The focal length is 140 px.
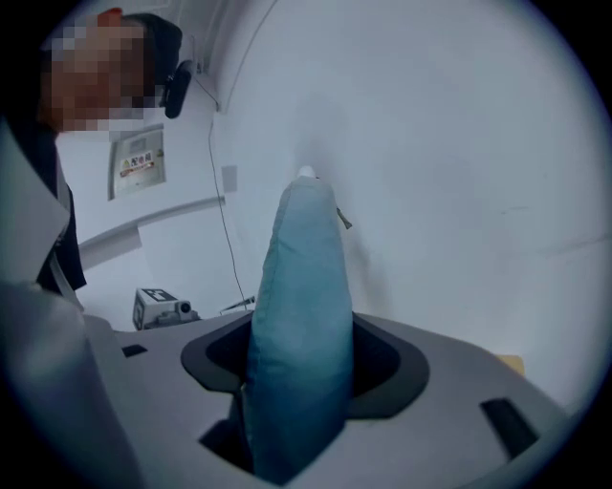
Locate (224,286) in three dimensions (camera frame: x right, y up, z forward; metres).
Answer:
(-0.594, -0.323, 0.948)

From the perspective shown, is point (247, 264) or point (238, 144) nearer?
point (238, 144)

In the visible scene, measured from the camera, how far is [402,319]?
320 millimetres

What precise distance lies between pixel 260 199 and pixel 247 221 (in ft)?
0.906

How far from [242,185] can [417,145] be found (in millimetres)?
904

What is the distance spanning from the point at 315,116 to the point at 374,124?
18.7 cm

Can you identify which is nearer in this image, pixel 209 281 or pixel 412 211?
pixel 412 211

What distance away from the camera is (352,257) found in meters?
0.396

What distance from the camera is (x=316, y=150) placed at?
1.218ft

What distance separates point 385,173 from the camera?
0.260 metres

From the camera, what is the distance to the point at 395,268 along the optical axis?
30.7cm

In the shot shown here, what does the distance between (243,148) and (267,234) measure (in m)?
0.525

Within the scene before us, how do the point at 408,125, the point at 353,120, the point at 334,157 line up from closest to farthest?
1. the point at 408,125
2. the point at 353,120
3. the point at 334,157

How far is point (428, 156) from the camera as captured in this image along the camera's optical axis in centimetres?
18.6

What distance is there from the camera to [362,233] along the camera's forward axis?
351 millimetres

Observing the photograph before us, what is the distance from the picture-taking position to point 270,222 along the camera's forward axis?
2.254 ft

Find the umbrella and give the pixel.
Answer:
(301, 316)

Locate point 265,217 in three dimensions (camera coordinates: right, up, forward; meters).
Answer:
(-0.205, 0.125, 0.712)
